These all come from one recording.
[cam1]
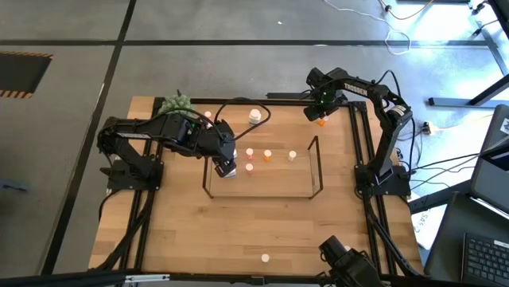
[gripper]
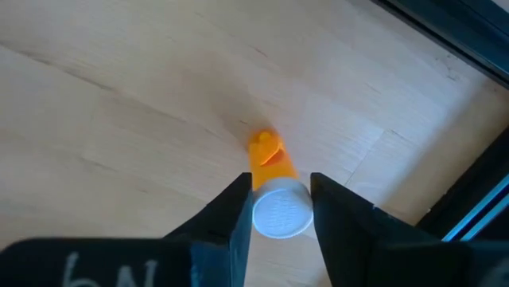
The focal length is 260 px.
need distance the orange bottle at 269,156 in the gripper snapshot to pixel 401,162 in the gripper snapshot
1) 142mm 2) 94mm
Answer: 2) 94mm
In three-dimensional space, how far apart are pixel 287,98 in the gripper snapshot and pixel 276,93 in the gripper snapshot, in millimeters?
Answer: 7mm.
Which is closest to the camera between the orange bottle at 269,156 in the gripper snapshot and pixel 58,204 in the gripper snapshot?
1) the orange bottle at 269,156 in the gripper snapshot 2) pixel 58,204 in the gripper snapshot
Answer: 1) the orange bottle at 269,156 in the gripper snapshot
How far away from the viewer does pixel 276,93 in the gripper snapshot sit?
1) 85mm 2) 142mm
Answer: 2) 142mm
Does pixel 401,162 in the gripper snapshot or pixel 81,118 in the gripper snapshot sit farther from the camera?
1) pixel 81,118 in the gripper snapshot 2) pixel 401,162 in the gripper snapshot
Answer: 2) pixel 401,162 in the gripper snapshot
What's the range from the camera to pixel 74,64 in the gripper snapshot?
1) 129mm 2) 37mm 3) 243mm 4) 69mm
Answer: 1) 129mm
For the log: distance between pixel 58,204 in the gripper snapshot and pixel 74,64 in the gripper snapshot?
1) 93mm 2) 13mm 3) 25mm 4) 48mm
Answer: 1) 93mm
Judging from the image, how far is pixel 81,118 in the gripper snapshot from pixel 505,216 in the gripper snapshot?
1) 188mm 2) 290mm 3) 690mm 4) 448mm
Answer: 2) 290mm
